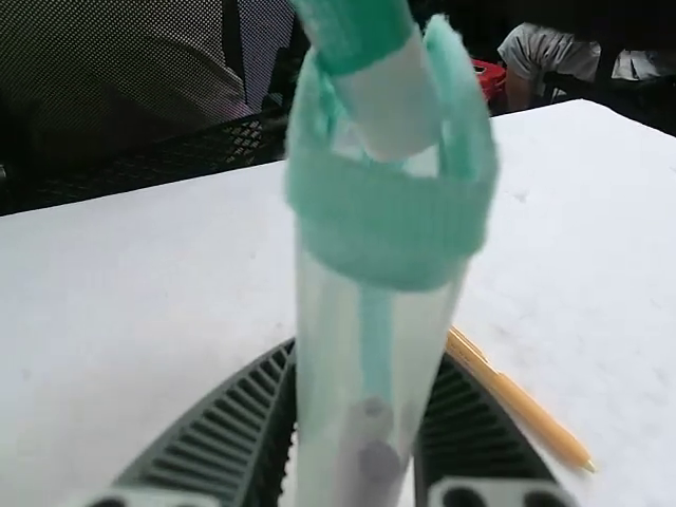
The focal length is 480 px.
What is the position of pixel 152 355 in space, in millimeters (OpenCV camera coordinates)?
(-116, 62, 298)

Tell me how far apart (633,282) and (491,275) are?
10.5 cm

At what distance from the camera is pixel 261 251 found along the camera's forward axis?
1.254ft

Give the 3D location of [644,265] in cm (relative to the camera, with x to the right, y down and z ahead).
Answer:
(24.2, 0.8, 37.9)

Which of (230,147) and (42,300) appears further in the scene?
(230,147)

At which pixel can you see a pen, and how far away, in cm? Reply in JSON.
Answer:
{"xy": [517, 398], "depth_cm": 26.8}

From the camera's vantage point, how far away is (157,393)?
0.277 m

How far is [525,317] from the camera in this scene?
1.095ft

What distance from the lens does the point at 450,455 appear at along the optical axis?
0.089 m

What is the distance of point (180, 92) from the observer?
2.107 ft

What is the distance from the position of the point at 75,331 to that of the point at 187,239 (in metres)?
0.111

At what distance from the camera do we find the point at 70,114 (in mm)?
621

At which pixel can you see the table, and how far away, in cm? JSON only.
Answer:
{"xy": [127, 317], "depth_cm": 32.3}

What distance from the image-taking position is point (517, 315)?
1.098 ft

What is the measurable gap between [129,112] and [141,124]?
0.022 m

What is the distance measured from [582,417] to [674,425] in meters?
0.050

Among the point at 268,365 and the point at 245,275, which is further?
the point at 245,275

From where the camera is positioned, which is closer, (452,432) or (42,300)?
(452,432)

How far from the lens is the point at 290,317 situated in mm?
327
